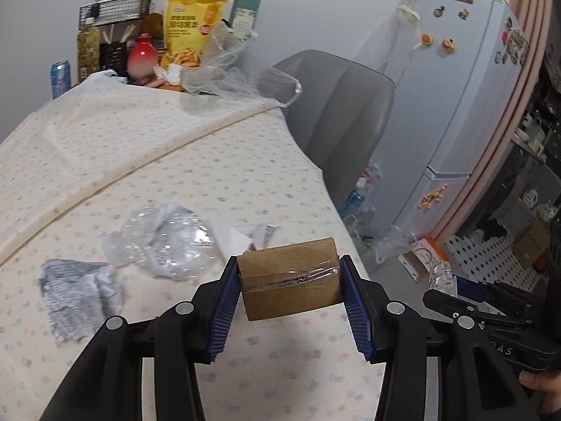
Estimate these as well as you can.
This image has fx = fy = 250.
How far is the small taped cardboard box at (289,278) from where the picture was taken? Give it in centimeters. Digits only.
10.5

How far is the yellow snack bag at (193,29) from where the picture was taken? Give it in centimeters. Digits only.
58.5

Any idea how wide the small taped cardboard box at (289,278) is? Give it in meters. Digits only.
0.044

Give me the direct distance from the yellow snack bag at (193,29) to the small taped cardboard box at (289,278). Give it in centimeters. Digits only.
79.3

